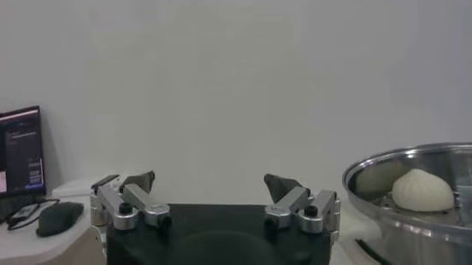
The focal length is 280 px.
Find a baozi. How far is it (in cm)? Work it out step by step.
Location: (420, 190)
Edge pixels: (422, 170), (422, 211)
Size in pixels = 211 - 170 = 41 px
True size ~ 6.3 cm
Distance from the camera = focal length * true size / size in pixels = 280 * 6.3 / 41 = 43.0 cm
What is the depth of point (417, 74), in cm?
64.3
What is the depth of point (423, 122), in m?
0.64
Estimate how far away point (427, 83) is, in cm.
63.7
